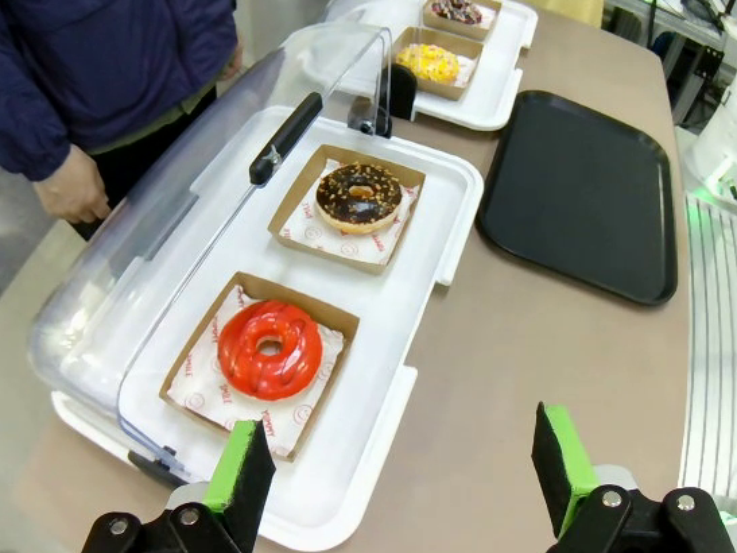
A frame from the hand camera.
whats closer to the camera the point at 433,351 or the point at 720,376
The point at 433,351
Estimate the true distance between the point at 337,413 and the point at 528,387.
18.4cm
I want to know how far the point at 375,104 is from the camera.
54.6cm
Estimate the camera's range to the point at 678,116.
160.3cm
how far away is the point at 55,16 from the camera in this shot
41.5cm
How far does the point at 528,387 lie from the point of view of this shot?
44.5cm
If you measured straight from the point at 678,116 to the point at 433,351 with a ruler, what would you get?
178.5cm
